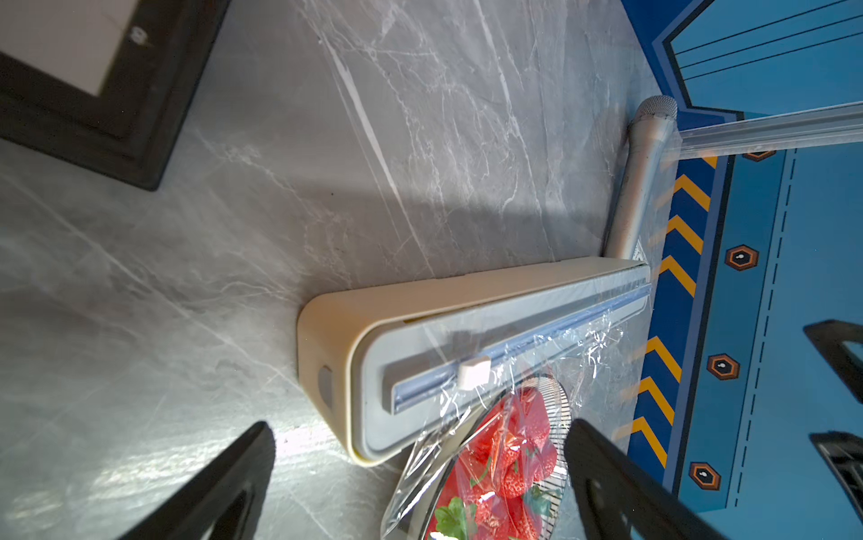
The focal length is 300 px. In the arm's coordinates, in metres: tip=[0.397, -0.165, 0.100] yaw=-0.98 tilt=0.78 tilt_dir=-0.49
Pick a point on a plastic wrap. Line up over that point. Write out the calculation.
Plastic wrap: pixel (483, 484)
Spot straight below the gripper: (384, 405)
Offset right in the picture: about 0.092 m
Offset up in the picture: about -0.099 m
Picture right, in the arm's axes = (cos(yaw), sin(yaw)) = (cos(-0.98), sin(-0.98)) = (0.557, -0.830)
Picture up, in the arm's axes = (-sin(yaw), cos(yaw)) = (0.830, 0.557)
Move = offset right * picture right + offset up * picture up = 0.092 * (0.557, -0.830) + (-0.099) * (0.830, 0.557) = (-0.031, -0.132) m
Target = tip + move = (0.397, -0.165) + (-0.031, -0.132) = (0.366, -0.297) m
Distance to move = sqrt((-0.031)^2 + (-0.132)^2) = 0.136 m
Lined up to begin with (within 0.02 m)? 0.136 >= 0.02, so no
